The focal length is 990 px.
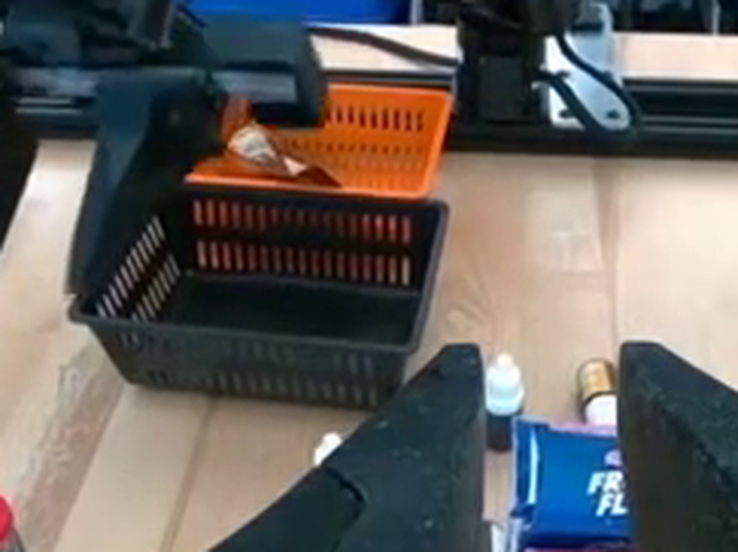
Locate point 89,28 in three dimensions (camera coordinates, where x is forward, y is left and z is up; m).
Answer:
(0.338, 0.094, 0.085)

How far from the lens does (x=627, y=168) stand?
2.008 feet

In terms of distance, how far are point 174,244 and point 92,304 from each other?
0.288ft

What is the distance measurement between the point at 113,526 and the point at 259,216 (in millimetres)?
171

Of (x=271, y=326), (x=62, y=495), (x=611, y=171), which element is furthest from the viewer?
(x=611, y=171)

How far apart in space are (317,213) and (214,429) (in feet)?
0.40

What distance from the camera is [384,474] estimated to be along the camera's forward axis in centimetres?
7.3

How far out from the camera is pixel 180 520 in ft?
1.38

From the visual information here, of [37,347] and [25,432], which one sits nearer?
[25,432]

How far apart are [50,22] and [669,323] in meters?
0.33

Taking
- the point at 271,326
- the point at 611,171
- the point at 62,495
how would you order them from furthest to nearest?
1. the point at 611,171
2. the point at 271,326
3. the point at 62,495

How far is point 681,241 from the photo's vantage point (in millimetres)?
550

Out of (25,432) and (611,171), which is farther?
(611,171)

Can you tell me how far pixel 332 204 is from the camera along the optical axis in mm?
502

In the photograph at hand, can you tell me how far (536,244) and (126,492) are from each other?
0.26m

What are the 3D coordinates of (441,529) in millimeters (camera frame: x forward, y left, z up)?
(66, -5, -17)

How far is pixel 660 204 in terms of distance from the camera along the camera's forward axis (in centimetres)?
58.1

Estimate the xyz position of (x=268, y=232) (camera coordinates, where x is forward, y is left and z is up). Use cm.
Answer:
(51.8, 5.1, 2.4)

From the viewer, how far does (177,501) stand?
0.43m

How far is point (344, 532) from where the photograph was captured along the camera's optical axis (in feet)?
0.21

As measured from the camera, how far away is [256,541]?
0.212 ft

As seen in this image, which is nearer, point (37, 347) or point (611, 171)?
point (37, 347)

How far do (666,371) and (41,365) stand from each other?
0.45 meters
